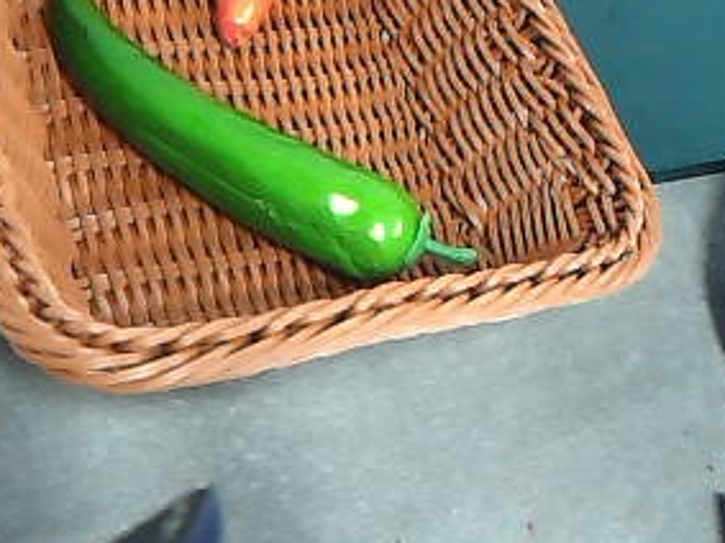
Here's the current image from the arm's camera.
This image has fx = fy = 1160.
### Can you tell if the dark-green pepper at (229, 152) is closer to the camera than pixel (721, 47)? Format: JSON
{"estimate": true}

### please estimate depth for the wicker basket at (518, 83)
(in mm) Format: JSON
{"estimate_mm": 382}

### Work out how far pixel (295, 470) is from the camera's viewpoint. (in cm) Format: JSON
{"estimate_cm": 33.4}

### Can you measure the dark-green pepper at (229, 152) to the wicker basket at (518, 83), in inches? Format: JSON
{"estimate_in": 4.0}

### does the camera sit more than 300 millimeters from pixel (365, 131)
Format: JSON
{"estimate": true}

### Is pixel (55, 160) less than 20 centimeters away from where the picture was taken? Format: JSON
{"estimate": false}

